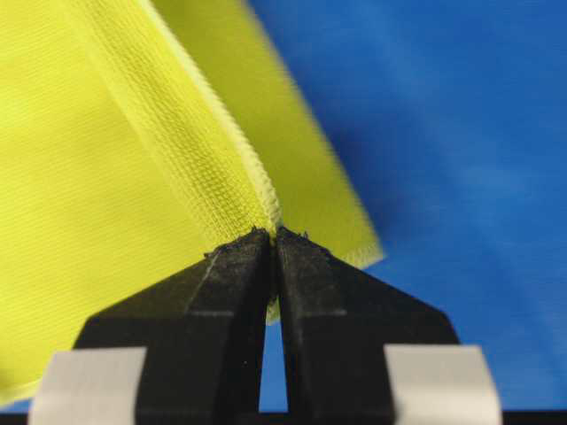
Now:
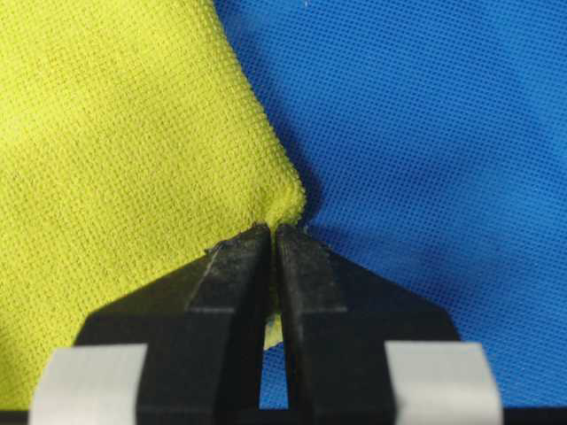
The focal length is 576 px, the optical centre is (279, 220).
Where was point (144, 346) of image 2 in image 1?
on the gripper
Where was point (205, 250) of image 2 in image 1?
moved
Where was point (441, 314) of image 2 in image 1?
on the gripper
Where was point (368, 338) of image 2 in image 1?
on the gripper
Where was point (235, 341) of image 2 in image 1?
on the gripper
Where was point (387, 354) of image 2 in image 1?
on the gripper
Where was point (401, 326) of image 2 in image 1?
on the gripper
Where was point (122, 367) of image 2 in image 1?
on the gripper
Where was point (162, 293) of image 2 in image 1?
on the gripper
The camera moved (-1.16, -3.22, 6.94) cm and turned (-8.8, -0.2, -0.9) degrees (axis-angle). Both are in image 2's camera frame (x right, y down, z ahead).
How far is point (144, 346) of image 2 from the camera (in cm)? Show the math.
Match in image 1: it moves with the camera, so can't triangulate
Estimated depth ≈ 7.8 cm
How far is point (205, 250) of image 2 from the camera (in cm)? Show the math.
Match in image 1: it moved, so can't triangulate
Estimated depth ≈ 15.1 cm
